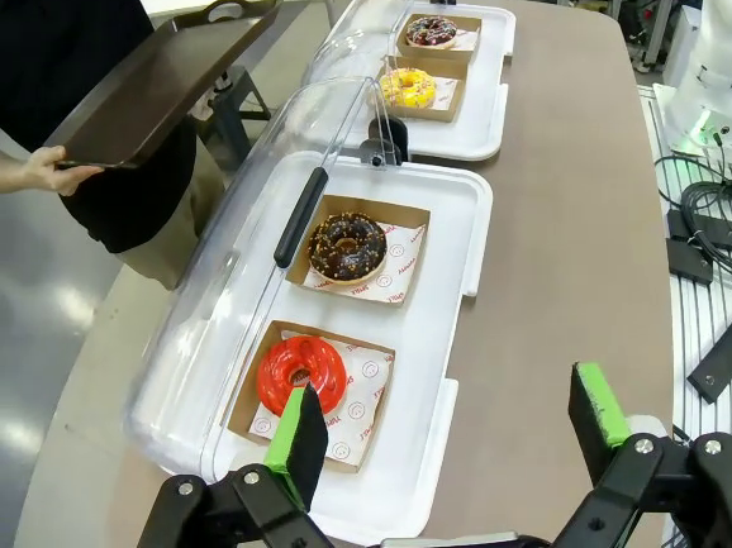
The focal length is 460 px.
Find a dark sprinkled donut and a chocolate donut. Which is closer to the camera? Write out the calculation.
Dark sprinkled donut: at (428, 29), depth ≈ 77.3 cm
Chocolate donut: at (347, 244), depth ≈ 53.7 cm
Depths: 53.7 < 77.3
Answer: chocolate donut
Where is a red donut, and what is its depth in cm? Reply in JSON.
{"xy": [302, 358], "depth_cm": 45.1}
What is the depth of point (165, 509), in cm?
8.6
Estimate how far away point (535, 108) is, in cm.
69.5
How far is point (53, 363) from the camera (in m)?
1.414
